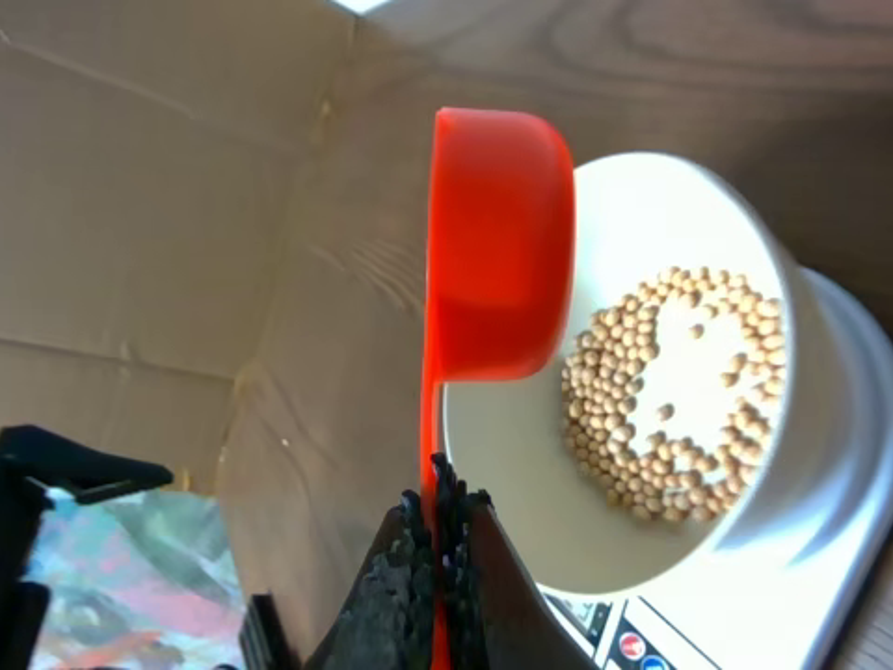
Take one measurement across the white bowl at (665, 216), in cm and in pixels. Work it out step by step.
Actual size ≈ 14.5 cm
Edges: (551, 590), (766, 230)
Apparent size = √((766 - 551)² + (590 - 230)²) = 419 px
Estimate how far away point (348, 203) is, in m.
0.753
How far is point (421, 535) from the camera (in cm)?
8.6
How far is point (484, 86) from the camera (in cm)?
53.4
